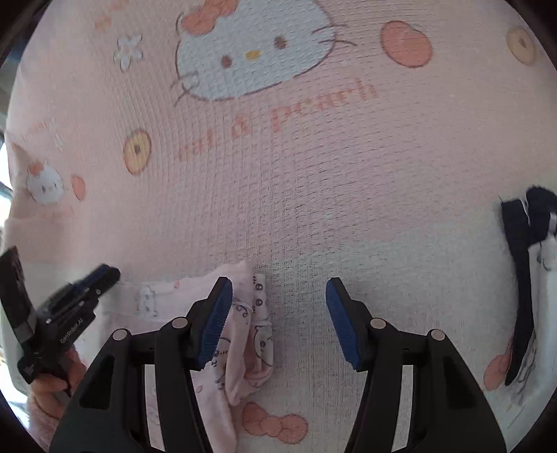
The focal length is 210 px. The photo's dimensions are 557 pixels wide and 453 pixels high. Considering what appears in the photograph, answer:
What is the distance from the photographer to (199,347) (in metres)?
0.068

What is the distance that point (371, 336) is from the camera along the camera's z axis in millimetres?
71

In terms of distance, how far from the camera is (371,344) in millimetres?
69

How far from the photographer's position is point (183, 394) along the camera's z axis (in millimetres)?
44

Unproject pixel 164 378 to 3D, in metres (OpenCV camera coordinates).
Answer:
(-0.035, 0.046, 0.048)

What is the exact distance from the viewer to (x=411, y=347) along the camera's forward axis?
6.4 centimetres

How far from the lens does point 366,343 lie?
6.9 cm

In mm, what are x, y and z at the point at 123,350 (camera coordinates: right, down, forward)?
(-59, 45, 57)

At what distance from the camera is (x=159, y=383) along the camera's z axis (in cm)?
4.6

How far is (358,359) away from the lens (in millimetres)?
64

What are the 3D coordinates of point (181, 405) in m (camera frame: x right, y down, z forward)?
(-0.027, 0.048, 0.040)

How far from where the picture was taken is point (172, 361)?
0.056m
